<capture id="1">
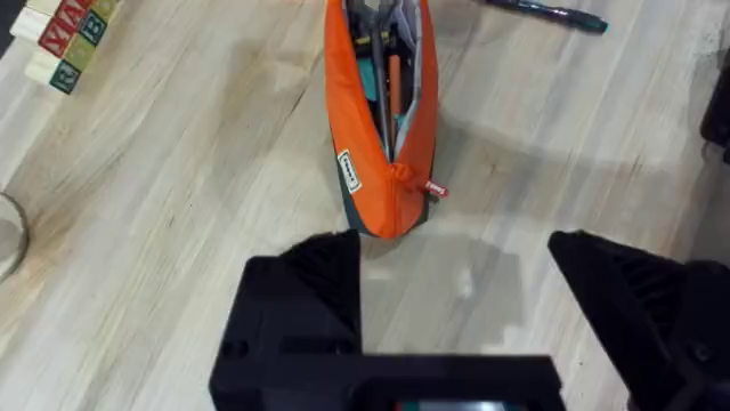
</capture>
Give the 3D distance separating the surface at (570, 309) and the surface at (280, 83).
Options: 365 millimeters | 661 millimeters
365 millimeters
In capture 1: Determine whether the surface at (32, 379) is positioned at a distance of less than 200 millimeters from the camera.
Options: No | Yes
No
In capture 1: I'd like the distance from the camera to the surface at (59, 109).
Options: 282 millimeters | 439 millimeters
439 millimeters
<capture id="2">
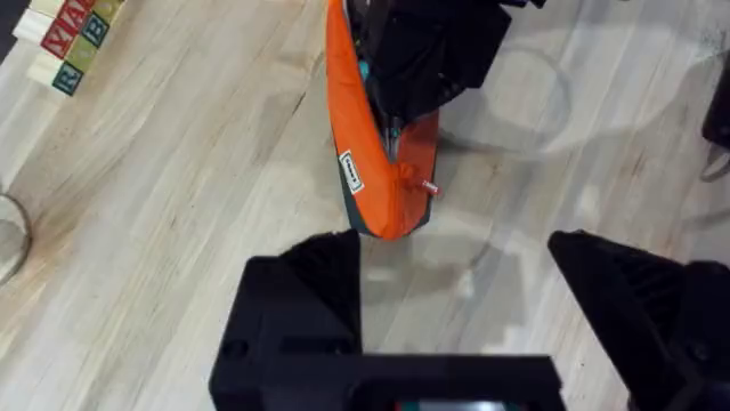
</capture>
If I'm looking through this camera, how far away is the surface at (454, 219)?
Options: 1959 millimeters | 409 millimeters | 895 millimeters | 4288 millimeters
409 millimeters
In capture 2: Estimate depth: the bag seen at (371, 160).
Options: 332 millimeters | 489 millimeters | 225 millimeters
332 millimeters
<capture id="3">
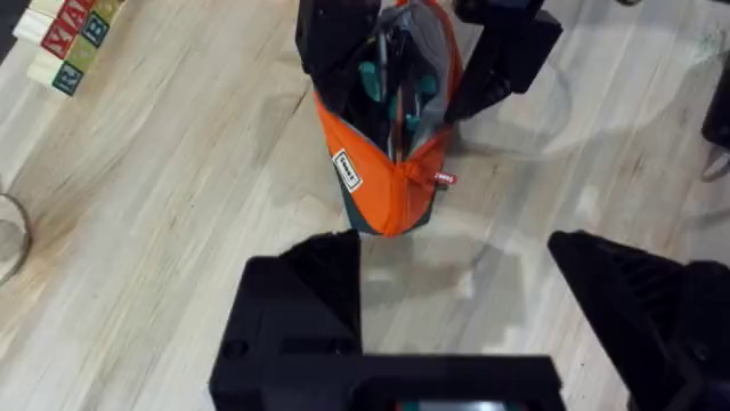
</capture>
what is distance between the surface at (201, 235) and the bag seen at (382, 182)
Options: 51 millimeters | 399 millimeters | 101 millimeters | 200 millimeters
200 millimeters
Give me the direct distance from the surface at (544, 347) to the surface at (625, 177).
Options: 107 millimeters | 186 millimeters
186 millimeters
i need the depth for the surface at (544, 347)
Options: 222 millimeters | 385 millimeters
385 millimeters
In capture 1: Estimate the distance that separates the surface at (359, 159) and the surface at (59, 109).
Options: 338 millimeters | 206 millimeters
338 millimeters
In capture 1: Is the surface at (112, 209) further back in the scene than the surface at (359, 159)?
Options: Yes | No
Yes
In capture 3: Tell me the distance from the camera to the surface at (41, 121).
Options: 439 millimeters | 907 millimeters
439 millimeters
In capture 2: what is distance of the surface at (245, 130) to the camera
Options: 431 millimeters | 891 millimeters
431 millimeters
